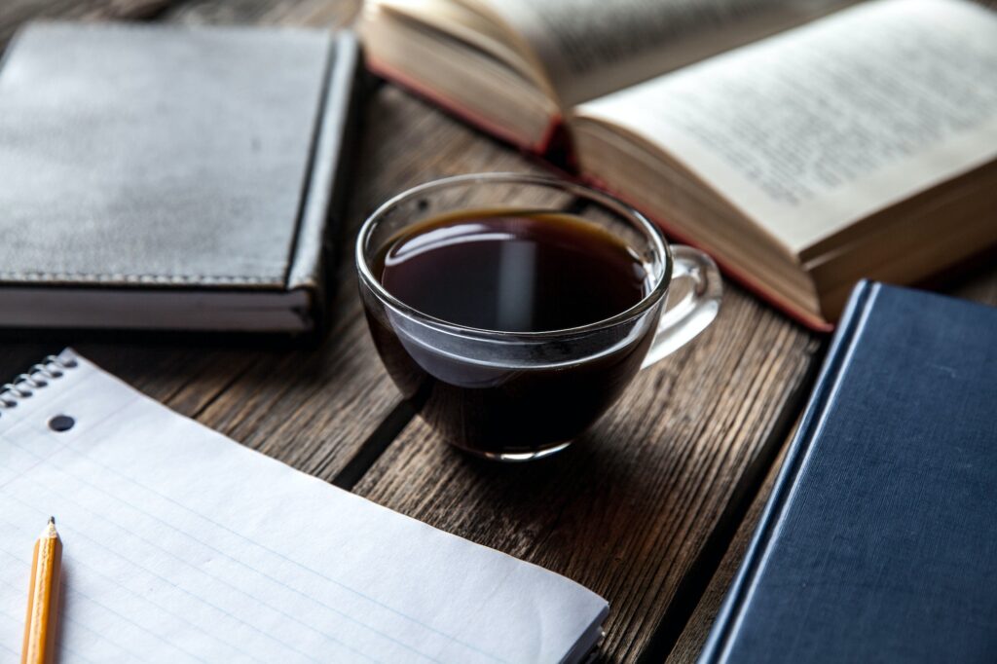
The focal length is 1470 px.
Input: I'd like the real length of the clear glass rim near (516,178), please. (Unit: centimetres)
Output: It measures roughly 9.8 cm.
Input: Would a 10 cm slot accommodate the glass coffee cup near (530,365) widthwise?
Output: Yes.
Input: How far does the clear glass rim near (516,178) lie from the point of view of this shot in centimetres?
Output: Close to 48.1 cm.
